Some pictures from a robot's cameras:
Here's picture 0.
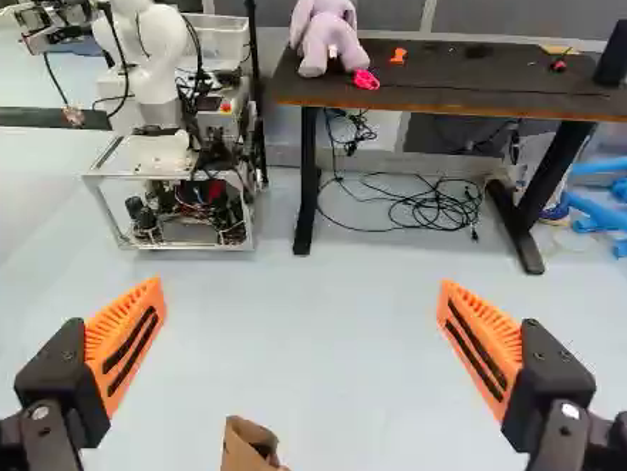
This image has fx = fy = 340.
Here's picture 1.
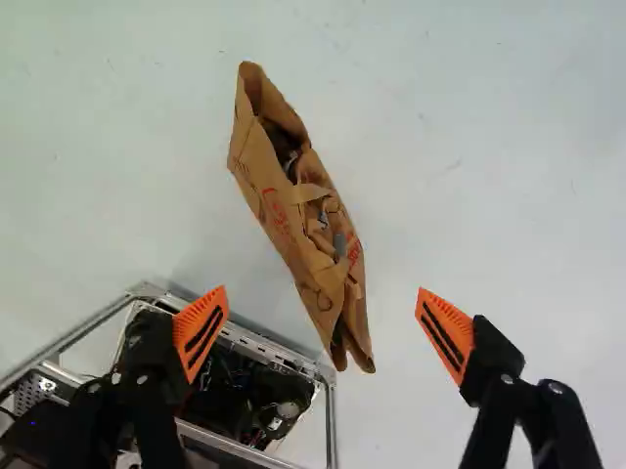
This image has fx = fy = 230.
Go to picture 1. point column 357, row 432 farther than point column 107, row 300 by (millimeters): 156
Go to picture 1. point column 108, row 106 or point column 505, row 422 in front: point column 505, row 422
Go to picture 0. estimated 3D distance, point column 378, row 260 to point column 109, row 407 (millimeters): 1197
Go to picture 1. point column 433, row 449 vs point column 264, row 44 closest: point column 264, row 44
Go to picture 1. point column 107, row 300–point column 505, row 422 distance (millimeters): 863
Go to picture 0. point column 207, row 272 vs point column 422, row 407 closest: point column 422, row 407
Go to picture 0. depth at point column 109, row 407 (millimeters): 127
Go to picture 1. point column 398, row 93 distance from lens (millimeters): 472
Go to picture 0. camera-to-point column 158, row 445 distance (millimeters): 848
